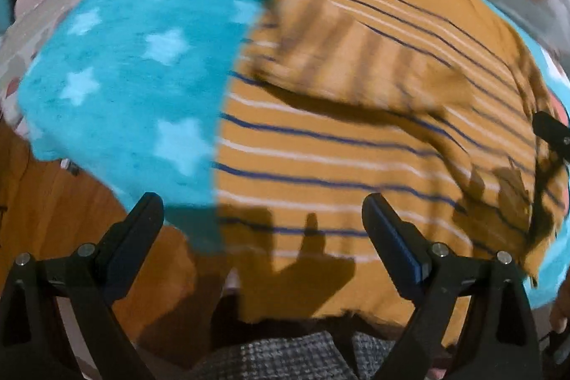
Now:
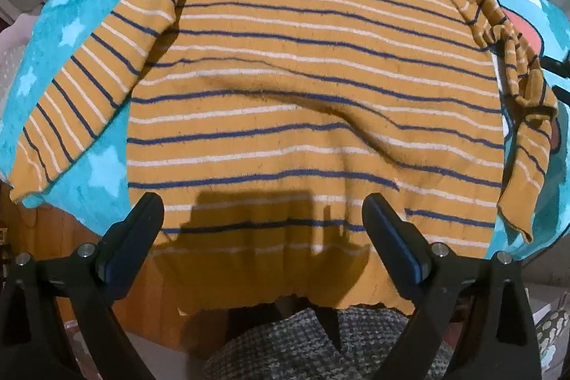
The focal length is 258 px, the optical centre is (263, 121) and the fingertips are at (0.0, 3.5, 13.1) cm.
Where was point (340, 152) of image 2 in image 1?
[433, 178]
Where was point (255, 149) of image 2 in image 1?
[363, 160]
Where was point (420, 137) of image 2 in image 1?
[487, 180]
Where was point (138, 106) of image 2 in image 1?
[242, 84]
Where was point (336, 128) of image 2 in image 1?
[431, 157]
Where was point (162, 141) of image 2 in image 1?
[266, 128]
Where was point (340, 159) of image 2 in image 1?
[431, 184]
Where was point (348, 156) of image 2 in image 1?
[439, 183]
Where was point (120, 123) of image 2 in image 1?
[211, 95]
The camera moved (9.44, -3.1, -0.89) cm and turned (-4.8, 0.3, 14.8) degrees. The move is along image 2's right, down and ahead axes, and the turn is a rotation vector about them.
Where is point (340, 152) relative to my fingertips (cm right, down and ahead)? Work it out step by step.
In image 1: (433, 178)
Lens distortion: too large to triangulate
Depth by eye ≈ 20.5 cm
Right of the camera ≈ 6.4 cm
Down from the camera ≈ 2.6 cm
From the fingertips = (right, down, depth) − fingertips = (6.4, 2.6, 20.5) − (0.0, 3.5, 13.1) = (6.4, -0.9, 7.4) cm
Between the fingers? no
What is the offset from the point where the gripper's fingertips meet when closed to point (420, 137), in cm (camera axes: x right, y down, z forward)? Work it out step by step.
In image 1: (487, 180)
Lens distortion: too large to triangulate
Depth by eye ≈ 19.7 cm
Right of the camera ≈ 13.8 cm
Down from the camera ≈ 1.5 cm
From the fingertips = (right, down, depth) − fingertips = (13.8, 1.5, 19.7) − (0.0, 3.5, 13.1) = (13.8, -2.0, 6.6) cm
Between the fingers? no
